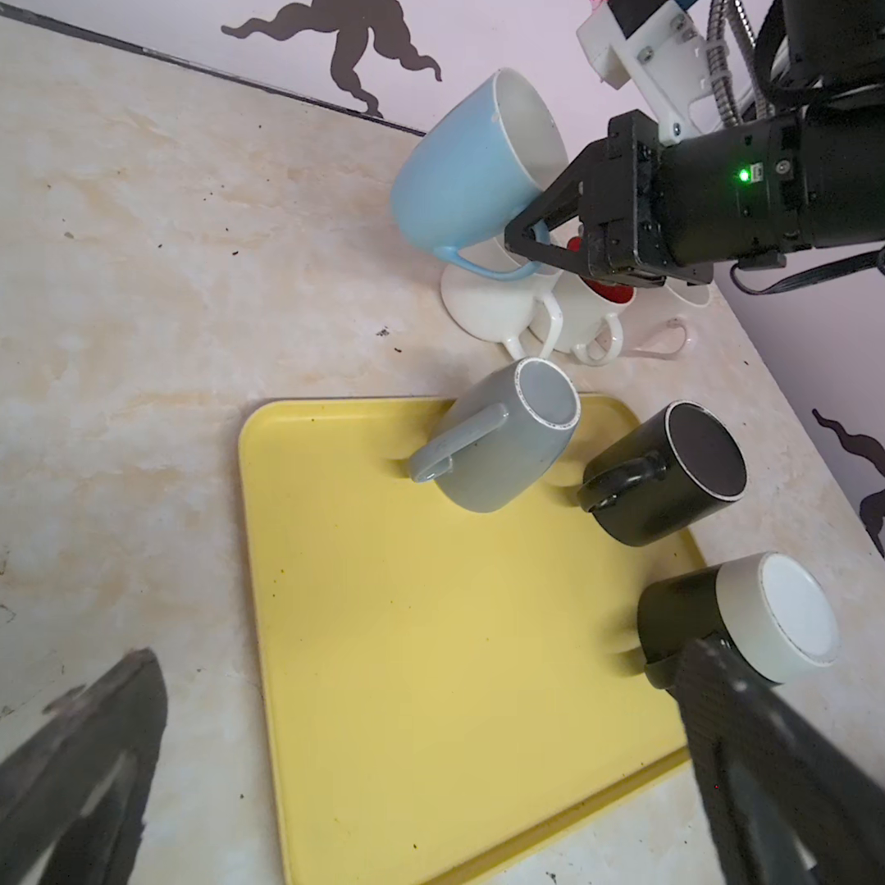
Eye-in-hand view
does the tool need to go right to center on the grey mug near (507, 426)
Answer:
Yep.
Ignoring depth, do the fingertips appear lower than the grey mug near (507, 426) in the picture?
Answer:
Yep.
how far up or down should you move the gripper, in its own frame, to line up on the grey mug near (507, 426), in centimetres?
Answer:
Down by 9.9 centimetres.
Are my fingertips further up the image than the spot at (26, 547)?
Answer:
Nope.
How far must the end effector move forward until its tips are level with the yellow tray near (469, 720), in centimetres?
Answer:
14.6 centimetres.
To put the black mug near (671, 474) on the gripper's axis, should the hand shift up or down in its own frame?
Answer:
Down.
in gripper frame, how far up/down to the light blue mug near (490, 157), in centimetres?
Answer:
Up by 5.0 centimetres.
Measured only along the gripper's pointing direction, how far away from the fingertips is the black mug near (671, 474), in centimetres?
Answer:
26.3 centimetres.
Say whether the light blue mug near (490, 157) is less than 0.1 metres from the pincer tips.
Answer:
Nope.
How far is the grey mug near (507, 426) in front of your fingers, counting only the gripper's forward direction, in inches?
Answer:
9.4 inches.
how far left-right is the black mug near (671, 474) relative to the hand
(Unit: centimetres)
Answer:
Right by 18.4 centimetres.
